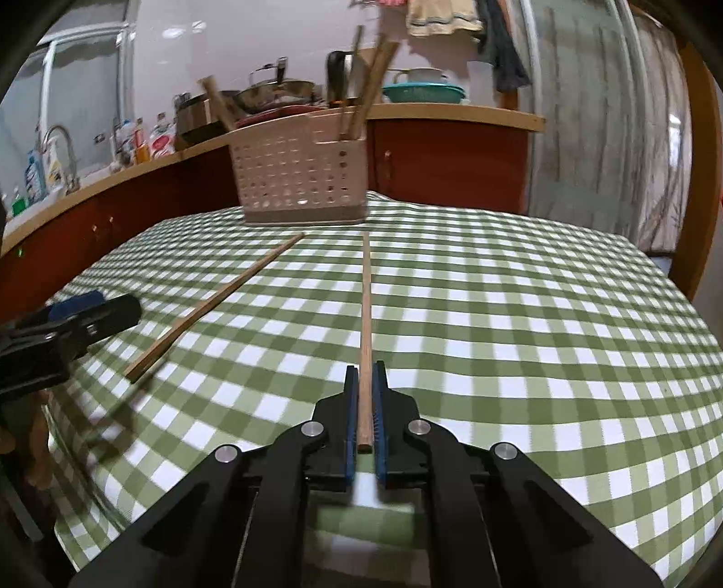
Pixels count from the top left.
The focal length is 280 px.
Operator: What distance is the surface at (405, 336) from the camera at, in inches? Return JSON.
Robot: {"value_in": 6.4}
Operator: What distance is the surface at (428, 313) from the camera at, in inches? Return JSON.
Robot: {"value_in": 7.1}
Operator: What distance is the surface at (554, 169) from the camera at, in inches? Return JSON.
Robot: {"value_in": 43.2}
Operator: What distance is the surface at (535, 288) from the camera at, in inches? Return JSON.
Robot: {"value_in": 7.7}
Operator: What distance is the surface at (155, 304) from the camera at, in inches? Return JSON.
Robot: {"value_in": 8.4}
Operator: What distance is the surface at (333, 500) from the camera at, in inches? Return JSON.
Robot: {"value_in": 3.3}
